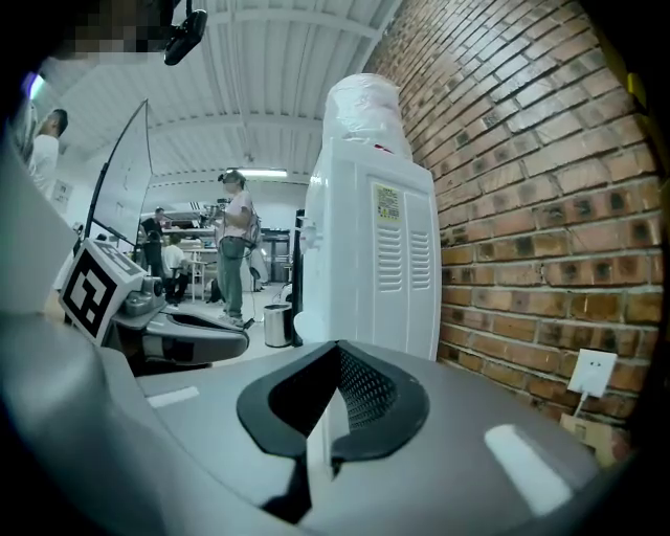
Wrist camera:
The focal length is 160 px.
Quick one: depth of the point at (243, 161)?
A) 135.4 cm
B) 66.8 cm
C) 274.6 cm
C
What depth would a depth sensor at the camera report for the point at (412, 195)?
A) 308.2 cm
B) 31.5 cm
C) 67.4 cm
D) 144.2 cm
B
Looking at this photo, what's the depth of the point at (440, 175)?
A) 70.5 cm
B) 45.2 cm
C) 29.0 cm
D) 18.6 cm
B
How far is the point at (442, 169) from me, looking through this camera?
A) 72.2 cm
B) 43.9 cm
B
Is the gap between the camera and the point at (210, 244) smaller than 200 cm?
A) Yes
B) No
B
